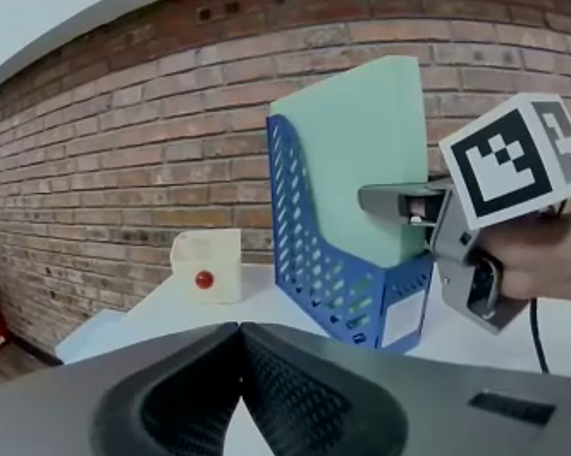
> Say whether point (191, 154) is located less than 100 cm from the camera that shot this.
Yes.
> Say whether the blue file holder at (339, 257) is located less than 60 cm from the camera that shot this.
Yes.
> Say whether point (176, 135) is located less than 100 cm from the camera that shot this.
Yes.
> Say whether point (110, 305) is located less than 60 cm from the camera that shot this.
No.
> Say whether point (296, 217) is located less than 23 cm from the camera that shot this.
No.
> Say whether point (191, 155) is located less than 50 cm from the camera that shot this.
No.
